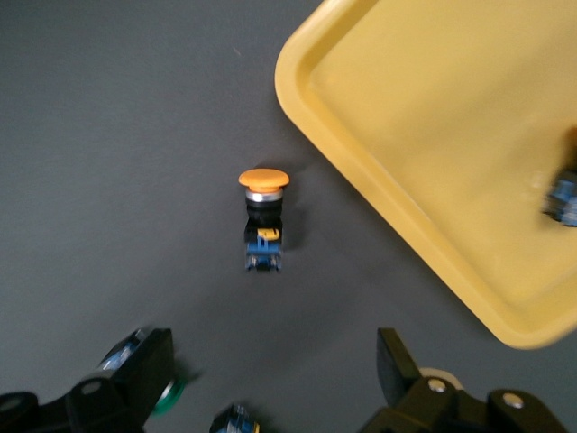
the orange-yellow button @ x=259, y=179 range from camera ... 25.4 centimeters.
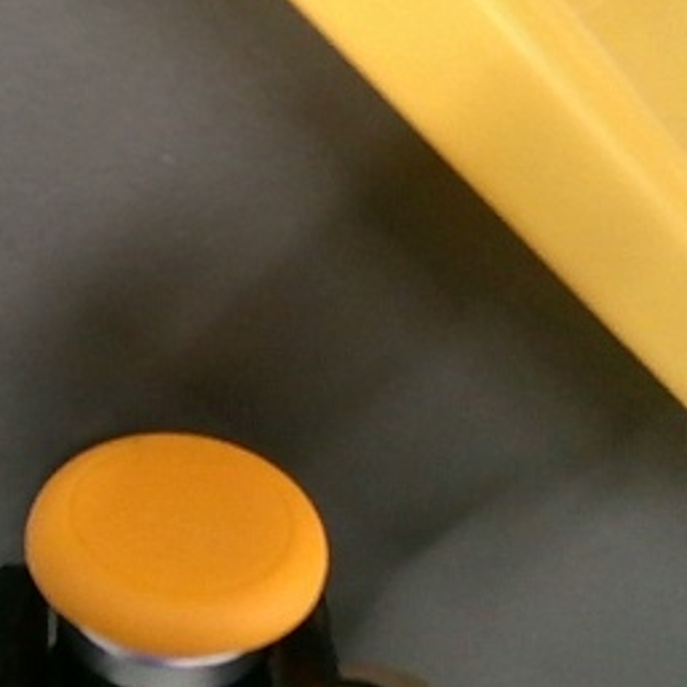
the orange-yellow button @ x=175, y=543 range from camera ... 12.7 centimeters.
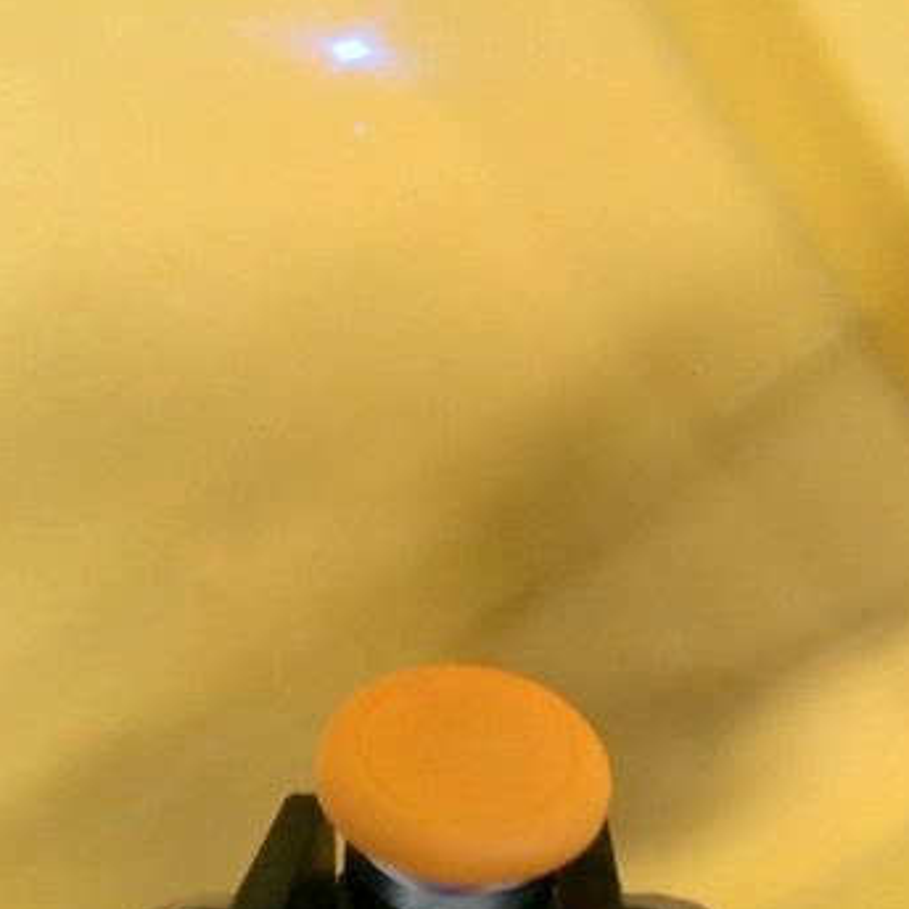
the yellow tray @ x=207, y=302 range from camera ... 15.8 centimeters.
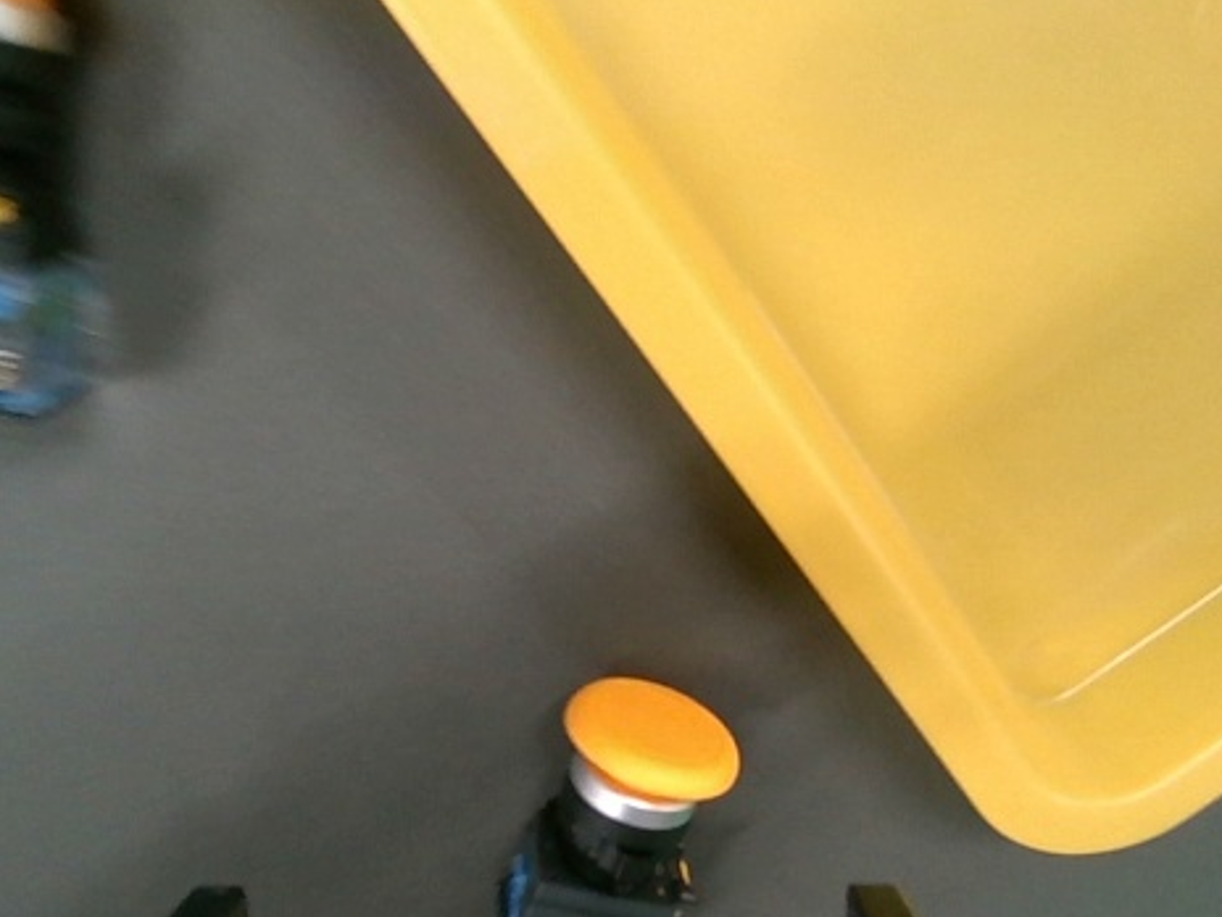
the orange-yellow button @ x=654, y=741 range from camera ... 20.7 centimeters.
